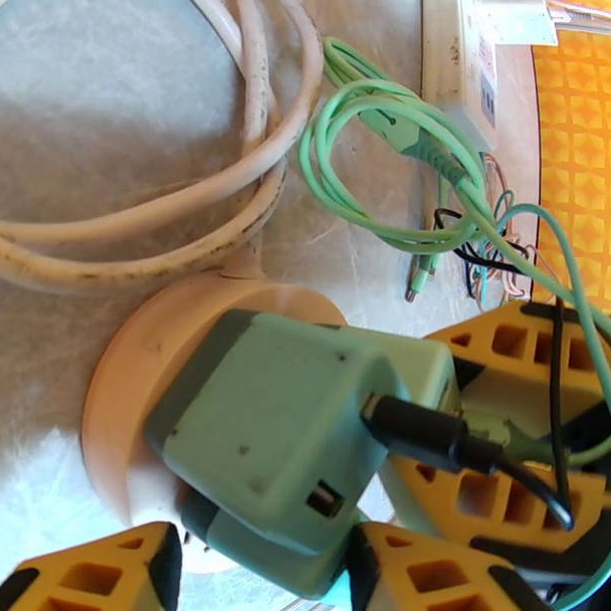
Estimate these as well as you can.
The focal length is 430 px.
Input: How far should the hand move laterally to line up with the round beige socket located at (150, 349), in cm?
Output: Left by 2.8 centimeters.
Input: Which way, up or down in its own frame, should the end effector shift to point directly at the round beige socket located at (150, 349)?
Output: Up.
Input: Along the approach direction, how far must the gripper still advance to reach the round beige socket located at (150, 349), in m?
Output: Approx. 0.030 meters.
